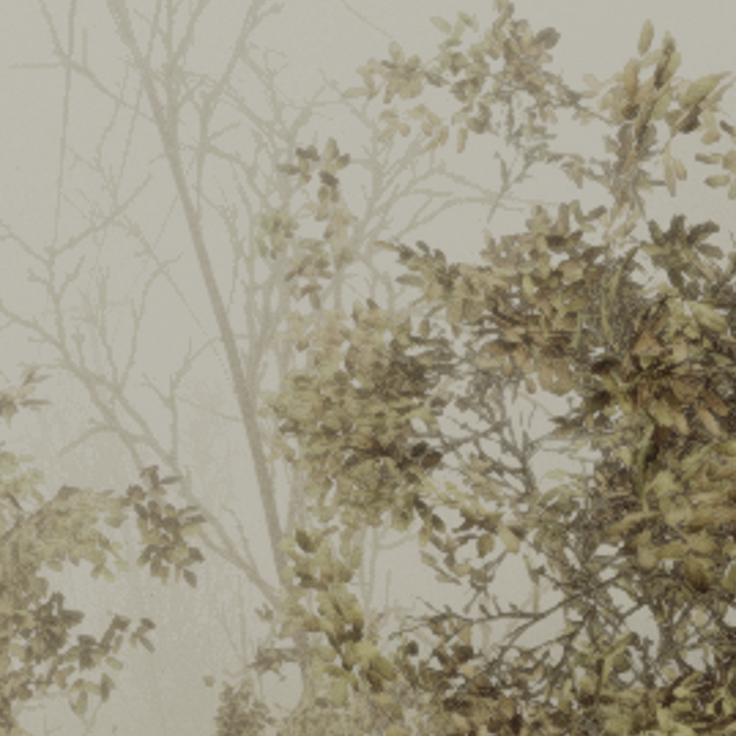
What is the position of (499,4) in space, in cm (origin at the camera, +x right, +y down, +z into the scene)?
(57, -160, 377)

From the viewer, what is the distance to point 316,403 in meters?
3.81

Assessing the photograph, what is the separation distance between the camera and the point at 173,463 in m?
9.16

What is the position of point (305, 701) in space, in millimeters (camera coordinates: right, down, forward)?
(-524, 2207, 6672)

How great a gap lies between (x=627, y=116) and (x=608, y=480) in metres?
1.60

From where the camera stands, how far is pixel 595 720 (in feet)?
13.0

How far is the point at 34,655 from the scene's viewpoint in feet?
16.0

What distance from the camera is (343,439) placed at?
3985 millimetres

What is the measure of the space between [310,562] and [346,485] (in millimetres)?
336

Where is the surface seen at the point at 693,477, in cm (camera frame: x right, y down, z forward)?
(100, 30, 325)

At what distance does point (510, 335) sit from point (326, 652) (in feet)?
4.57

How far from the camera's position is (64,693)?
8.41 meters

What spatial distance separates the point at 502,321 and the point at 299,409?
98 cm

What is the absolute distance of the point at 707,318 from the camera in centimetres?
332

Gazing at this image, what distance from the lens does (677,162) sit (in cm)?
233
